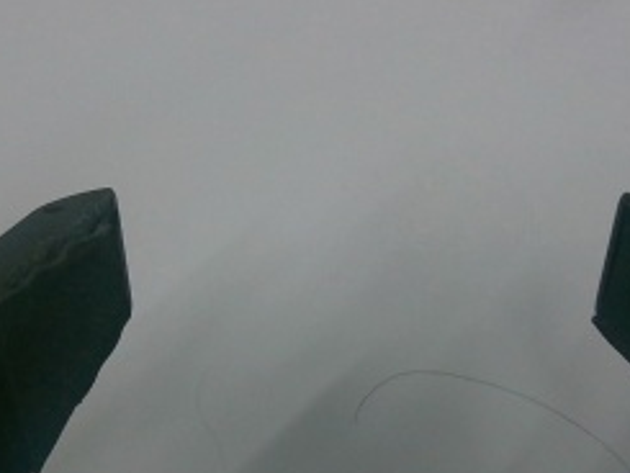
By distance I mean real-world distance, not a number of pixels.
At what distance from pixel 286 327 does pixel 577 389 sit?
2.70 inches

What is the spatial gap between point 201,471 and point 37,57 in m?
0.183

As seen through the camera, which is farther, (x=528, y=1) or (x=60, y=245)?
(x=528, y=1)

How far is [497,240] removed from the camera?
0.146m

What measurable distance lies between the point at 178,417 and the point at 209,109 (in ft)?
0.348

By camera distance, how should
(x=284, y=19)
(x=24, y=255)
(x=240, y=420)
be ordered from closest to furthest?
1. (x=24, y=255)
2. (x=240, y=420)
3. (x=284, y=19)

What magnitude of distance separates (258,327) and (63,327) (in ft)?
0.222

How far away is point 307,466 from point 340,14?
0.537 feet

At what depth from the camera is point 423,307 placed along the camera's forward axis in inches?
5.43

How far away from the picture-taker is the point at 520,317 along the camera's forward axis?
0.132 meters

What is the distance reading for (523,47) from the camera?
0.187 m

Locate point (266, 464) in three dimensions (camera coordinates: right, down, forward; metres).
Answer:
(-0.011, 0.050, 0.122)

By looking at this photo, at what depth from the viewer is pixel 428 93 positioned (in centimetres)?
18.1

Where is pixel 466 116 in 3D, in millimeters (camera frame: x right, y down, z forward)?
(47, -37, 172)

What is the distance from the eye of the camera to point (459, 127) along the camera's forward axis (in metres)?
0.171

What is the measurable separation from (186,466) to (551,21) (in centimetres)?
18.1

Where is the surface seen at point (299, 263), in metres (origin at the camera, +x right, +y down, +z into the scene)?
(-0.004, 0.007, 0.151)

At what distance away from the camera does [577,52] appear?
0.594ft

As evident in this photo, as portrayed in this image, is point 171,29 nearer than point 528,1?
No

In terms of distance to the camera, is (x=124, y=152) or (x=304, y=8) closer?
(x=124, y=152)

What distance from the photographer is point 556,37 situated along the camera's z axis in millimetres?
187

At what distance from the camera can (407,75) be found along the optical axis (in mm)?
187

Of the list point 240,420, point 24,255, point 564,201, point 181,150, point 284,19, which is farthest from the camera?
point 284,19
